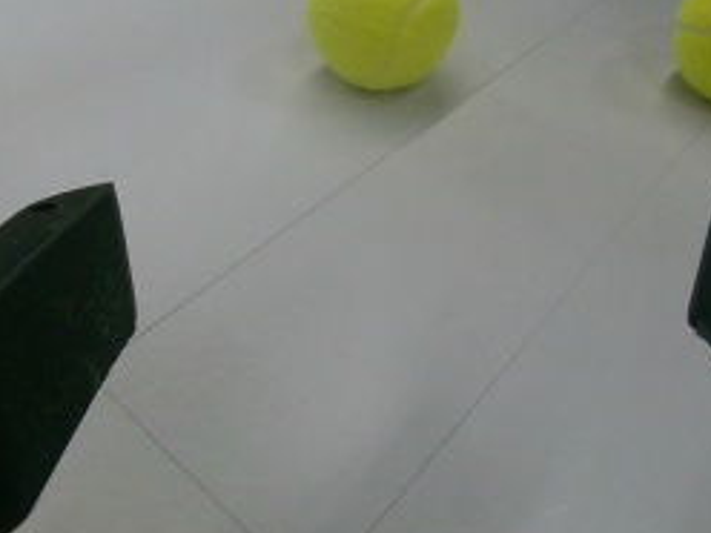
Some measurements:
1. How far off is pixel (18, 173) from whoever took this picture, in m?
about 0.241m
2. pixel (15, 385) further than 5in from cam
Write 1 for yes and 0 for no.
0
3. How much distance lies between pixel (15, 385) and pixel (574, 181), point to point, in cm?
about 22.4cm
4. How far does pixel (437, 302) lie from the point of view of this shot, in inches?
about 8.0in
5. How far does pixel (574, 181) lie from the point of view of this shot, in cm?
about 24.8cm
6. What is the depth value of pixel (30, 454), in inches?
about 2.8in
